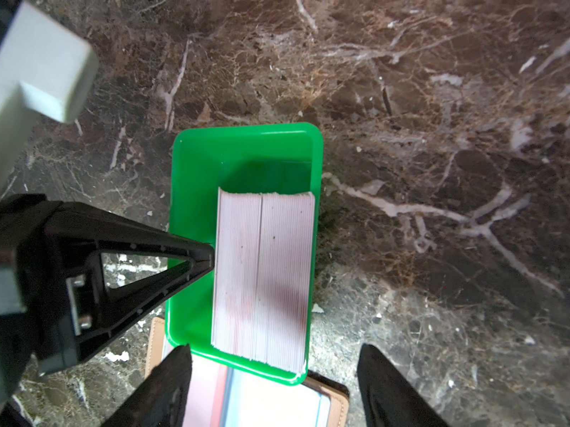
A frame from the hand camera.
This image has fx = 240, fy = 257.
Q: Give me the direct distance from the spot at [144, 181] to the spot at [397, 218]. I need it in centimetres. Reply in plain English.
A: Taking depth into account, the spot at [144, 181] and the spot at [397, 218] are 20.7 cm apart.
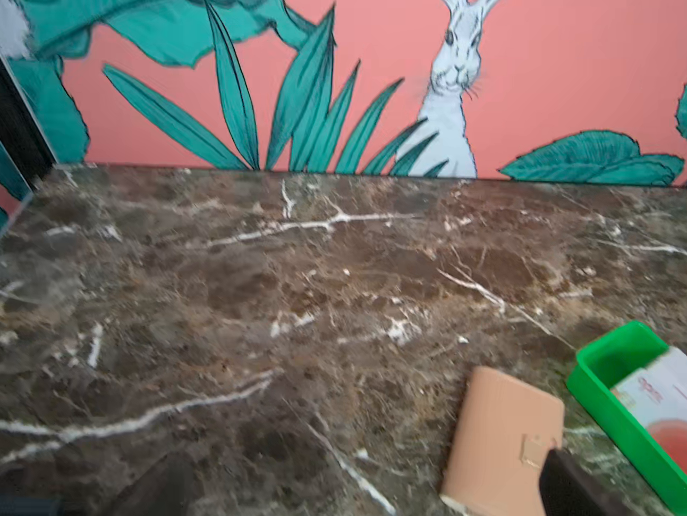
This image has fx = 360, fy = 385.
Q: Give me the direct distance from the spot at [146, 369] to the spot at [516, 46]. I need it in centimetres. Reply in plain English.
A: Taking depth into account, the spot at [146, 369] and the spot at [516, 46] are 53.0 cm apart.
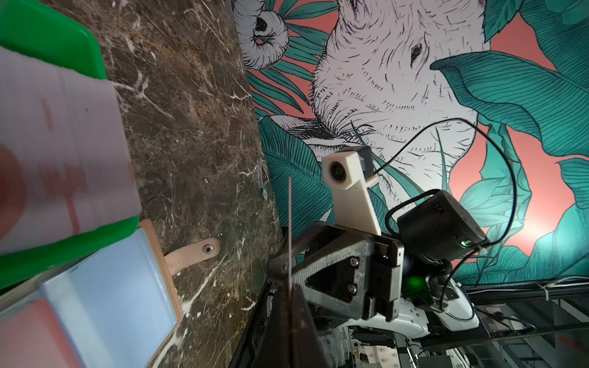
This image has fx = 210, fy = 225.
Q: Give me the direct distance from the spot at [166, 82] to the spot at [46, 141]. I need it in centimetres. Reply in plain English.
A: Taking depth into account, the spot at [166, 82] and the spot at [46, 141] are 18.5 cm apart.
